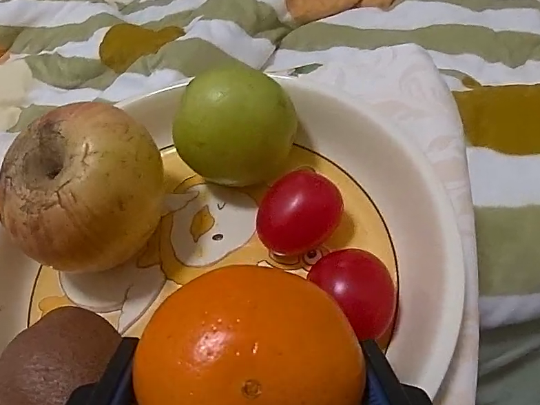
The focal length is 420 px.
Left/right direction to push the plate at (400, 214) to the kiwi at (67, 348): left.
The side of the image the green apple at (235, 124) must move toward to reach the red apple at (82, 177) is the left.
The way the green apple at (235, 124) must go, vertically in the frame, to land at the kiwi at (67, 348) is down.
